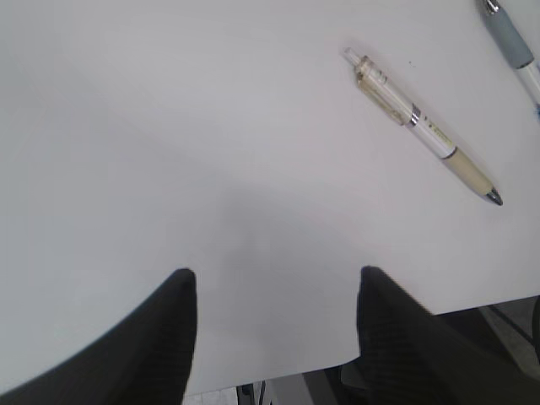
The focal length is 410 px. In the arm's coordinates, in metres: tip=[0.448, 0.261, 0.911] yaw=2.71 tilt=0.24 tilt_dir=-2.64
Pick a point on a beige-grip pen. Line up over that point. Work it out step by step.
Beige-grip pen: at (374, 82)
Going straight down, the gripper lands at: (240, 197)
Offset right in the image ≈ 0.082 m
Offset up in the image ≈ 0.072 m
Image right, in the arm's axes = (cos(yaw), sin(yaw)) = (cos(2.71), sin(2.71)) = (-0.908, 0.418)
Image up, in the arm's axes = (-sin(yaw), cos(yaw)) = (-0.418, -0.908)
Move = offset right · image right + offset up · image up = 0.082 · (-0.908, 0.418) + 0.072 · (-0.418, -0.908) = (-0.105, -0.031) m
Goal = tip + move = (0.448, 0.261) + (-0.105, -0.031) = (0.343, 0.230) m
Length of the move = √((-0.105)² + (-0.031)²) = 0.109 m
Lined up before moving (within 0.02 m)? 0.109 ≥ 0.02, so no
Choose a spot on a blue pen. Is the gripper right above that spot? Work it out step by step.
Blue pen: at (504, 34)
Going straight down, the gripper lands at: (240, 197)
Offset right in the image ≈ 0.169 m
Offset up in the image ≈ 0.104 m
Image right, in the arm's axes = (cos(yaw), sin(yaw)) = (cos(2.71), sin(2.71)) = (-0.908, 0.418)
Image up, in the arm's axes = (-sin(yaw), cos(yaw)) = (-0.418, -0.908)
Move = offset right · image right + offset up · image up = 0.169 · (-0.908, 0.418) + 0.104 · (-0.418, -0.908) = (-0.197, -0.024) m
Goal = tip + move = (0.448, 0.261) + (-0.197, -0.024) = (0.251, 0.237) m
Length of the move = √((-0.197)² + (-0.024)²) = 0.198 m
Lined up (within 0.02 m)? 0.198 ≥ 0.02, so no
